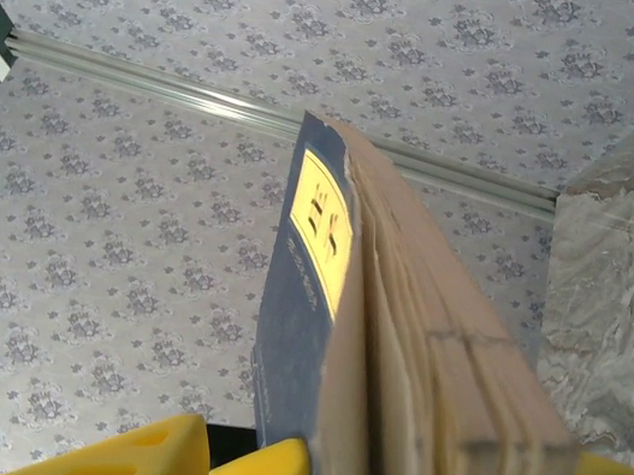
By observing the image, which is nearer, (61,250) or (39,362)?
(39,362)

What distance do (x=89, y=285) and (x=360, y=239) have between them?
2.237ft

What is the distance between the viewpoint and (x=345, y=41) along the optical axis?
0.63 m

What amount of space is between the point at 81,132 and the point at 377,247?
80.5cm

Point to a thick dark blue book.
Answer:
(310, 327)

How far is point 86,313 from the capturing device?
25.85 inches

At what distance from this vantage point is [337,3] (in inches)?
22.74

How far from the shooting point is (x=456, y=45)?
583 millimetres

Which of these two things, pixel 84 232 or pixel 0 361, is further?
pixel 84 232

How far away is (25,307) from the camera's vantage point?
65.1cm

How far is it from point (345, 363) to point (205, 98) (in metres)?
0.78

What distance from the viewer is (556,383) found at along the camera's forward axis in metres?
0.57

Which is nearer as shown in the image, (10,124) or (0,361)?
(0,361)

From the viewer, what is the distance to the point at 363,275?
84 millimetres

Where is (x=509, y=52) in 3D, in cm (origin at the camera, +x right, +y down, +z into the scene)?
(22.8, -21.9, 57.0)

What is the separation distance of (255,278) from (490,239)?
1.248 feet

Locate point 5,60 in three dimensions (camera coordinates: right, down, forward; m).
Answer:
(-1.471, -0.836, 2.177)

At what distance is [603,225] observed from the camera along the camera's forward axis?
0.58 metres
